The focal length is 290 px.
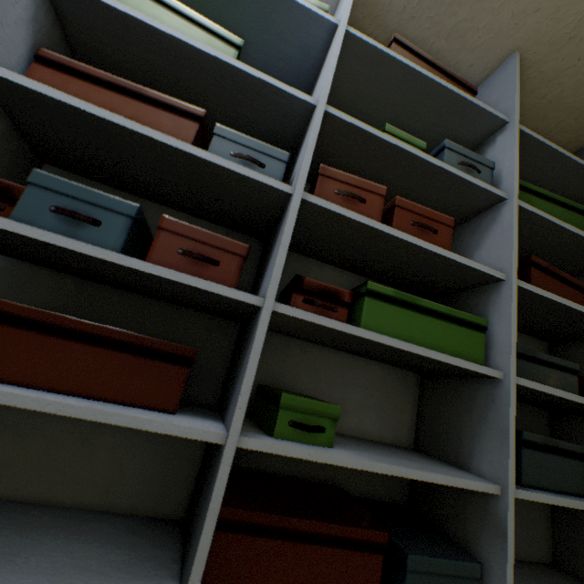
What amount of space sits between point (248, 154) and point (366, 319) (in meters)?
0.54

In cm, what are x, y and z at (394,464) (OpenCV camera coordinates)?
(24, 41, 68)

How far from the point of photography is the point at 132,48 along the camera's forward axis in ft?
2.63

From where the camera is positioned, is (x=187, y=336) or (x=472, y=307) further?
(x=472, y=307)

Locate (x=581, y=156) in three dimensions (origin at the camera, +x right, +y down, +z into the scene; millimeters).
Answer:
(1479, -692, 1490)

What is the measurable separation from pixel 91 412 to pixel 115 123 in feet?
2.00

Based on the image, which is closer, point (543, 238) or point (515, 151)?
point (515, 151)

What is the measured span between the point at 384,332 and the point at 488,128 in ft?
3.18

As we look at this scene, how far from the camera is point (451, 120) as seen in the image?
1.14 m

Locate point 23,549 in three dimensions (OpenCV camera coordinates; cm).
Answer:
(-53, 50, 57)

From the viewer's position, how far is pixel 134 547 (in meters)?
0.65

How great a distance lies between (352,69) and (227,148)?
2.09 feet

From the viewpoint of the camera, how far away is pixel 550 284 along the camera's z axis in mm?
1058

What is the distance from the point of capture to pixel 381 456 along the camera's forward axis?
0.75 metres

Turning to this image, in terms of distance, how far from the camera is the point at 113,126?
0.67 metres

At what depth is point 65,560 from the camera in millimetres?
569

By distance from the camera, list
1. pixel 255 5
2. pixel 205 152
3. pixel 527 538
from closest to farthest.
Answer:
pixel 205 152 → pixel 255 5 → pixel 527 538

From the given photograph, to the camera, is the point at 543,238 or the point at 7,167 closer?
the point at 7,167

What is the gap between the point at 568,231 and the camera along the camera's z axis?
108 centimetres

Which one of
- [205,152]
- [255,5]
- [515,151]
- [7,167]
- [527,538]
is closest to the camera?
[205,152]

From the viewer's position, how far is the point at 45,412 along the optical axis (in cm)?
77

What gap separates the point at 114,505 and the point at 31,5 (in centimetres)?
125

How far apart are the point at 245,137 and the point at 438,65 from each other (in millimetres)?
878
